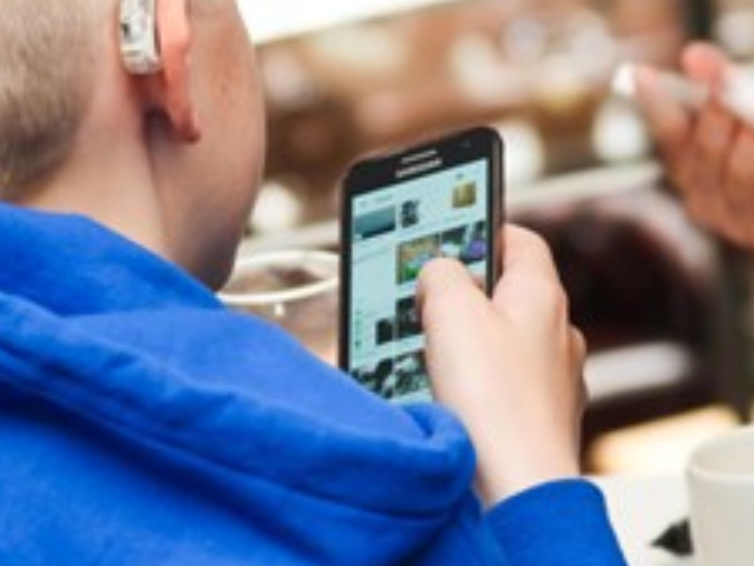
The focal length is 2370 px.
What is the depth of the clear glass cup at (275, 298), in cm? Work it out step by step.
Edges: (219, 295), (339, 295)
Actual size ≈ 6.5 cm
Size in pixels = 339 - 219 = 120 px
Distance from the camera = focal length × actual size / size in pixels = 2370 × 6.5 / 120 = 128.4 cm
